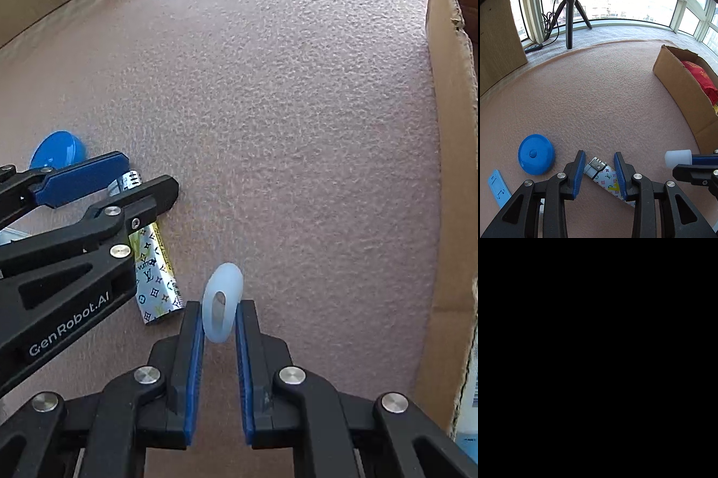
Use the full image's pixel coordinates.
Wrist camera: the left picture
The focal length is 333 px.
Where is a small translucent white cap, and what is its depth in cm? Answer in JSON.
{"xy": [221, 301], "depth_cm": 11.6}
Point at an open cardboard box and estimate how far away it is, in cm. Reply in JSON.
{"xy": [446, 121], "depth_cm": 10.7}
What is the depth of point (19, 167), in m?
0.24
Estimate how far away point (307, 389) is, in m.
0.07
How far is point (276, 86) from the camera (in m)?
0.17
